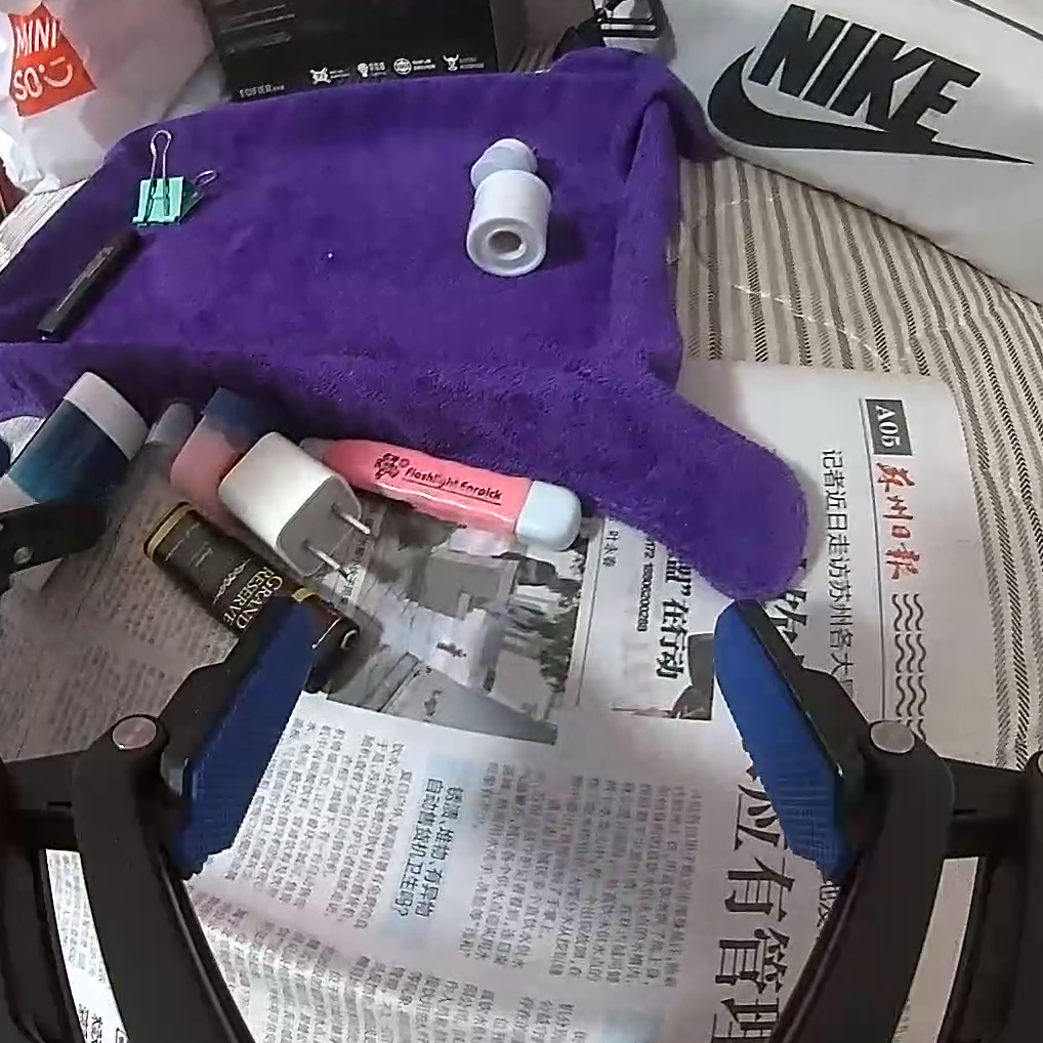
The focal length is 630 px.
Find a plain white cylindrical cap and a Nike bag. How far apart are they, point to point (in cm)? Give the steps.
Plain white cylindrical cap: at (513, 199), depth: about 21.5 cm
Nike bag: at (895, 18), depth: about 16.7 cm
Gap in the image plane: about 16.4 cm
Depth gap = 21.5 - 16.7 = 4.8 cm
Straight-line distance = sqrt(gap in the image plane^2 + depth gap^2) = sqrt(16.4^2 + 4.8^2) = 17.1 cm
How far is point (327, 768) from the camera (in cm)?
13.7
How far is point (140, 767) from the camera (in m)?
0.061
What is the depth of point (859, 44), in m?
0.182
